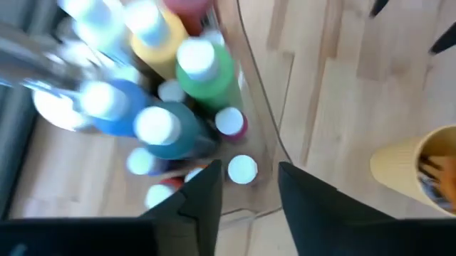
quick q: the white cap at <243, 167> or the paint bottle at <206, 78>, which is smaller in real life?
white cap
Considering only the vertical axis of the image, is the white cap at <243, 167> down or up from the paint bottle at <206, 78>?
down
